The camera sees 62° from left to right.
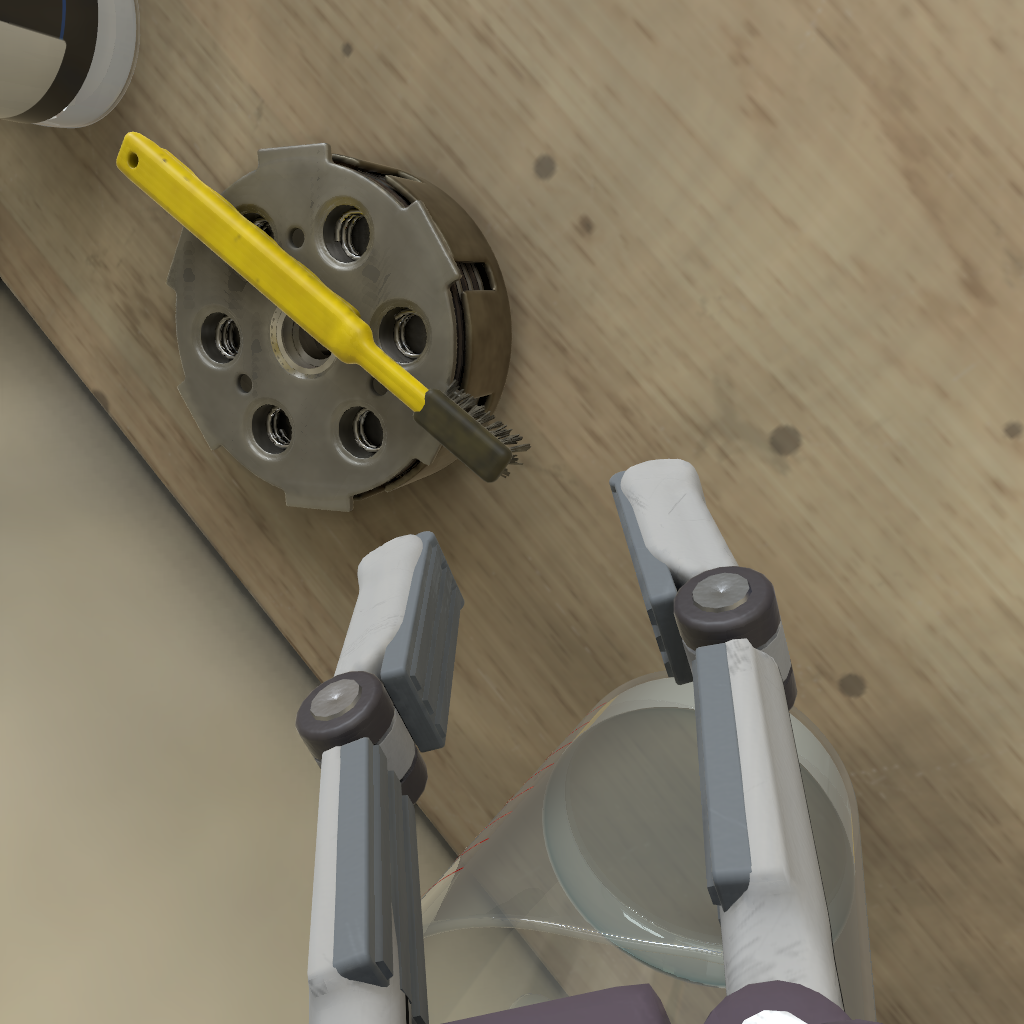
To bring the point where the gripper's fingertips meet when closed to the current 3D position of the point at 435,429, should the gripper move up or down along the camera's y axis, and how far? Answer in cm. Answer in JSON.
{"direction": "up", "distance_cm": 3.6}

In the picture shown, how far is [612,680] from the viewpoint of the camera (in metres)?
0.306

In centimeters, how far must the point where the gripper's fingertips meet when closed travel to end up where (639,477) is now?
2.3

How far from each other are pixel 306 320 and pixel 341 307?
0.012 meters

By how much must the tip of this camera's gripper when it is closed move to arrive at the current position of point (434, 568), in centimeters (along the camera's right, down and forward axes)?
(-1.6, -0.3, 0.6)

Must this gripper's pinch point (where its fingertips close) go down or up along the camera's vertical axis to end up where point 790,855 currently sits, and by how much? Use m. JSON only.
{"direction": "down", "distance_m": 0.017}

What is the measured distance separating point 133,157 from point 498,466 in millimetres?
156

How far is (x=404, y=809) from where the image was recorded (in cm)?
10.5

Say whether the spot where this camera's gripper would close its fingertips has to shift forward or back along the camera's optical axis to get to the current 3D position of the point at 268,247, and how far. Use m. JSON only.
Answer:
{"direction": "forward", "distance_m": 0.128}

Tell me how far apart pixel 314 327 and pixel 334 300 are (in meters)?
0.010

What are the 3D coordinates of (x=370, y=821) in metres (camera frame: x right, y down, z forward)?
(-0.015, 0.033, 0.091)

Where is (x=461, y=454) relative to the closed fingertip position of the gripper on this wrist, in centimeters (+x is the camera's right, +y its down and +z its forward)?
(-1.8, -2.9, 11.6)

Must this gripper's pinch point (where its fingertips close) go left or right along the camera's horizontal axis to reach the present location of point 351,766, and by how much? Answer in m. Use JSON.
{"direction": "left", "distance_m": 0.022}

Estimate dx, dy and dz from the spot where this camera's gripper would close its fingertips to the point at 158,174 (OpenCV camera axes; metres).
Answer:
(-0.114, -0.117, 0.137)

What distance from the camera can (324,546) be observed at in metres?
0.342

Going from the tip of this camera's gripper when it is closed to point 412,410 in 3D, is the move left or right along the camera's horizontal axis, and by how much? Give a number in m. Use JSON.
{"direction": "left", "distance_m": 0.035}

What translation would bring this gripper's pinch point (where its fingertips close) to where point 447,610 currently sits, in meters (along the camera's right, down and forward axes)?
(-0.014, 0.003, 0.006)

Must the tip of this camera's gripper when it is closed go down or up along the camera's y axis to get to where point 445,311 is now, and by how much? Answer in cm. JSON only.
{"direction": "up", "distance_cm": 7.2}

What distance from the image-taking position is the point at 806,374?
25.7 cm

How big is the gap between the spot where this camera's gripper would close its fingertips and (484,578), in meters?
0.189
